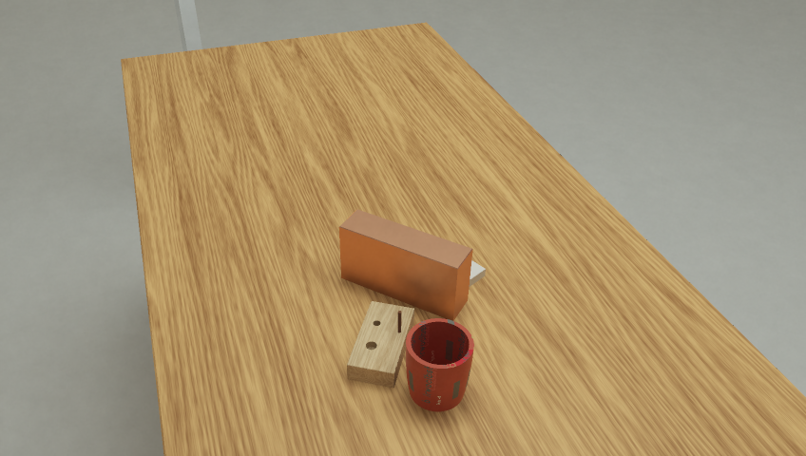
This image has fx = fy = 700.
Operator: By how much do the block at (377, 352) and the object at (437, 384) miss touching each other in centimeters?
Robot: 1.2
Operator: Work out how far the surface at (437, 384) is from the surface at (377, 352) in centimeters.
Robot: 9.3
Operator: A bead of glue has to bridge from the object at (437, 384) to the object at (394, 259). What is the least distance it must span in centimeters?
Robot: 7.1
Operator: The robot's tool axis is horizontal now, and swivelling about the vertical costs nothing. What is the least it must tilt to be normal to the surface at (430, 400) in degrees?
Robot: 6
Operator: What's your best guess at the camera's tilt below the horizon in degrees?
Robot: 38
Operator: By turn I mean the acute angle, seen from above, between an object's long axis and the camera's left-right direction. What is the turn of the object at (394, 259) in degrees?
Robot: 28
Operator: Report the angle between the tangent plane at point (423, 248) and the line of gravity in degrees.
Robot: 90
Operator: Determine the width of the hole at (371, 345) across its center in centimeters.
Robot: 1.3
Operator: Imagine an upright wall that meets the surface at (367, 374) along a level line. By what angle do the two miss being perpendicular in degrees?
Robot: 90
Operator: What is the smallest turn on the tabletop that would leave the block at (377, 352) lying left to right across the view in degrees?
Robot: 77
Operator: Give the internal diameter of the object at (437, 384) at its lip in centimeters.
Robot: 6.0
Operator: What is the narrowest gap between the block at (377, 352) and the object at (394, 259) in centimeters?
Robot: 2.4
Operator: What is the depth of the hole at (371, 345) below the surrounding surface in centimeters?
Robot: 0.9
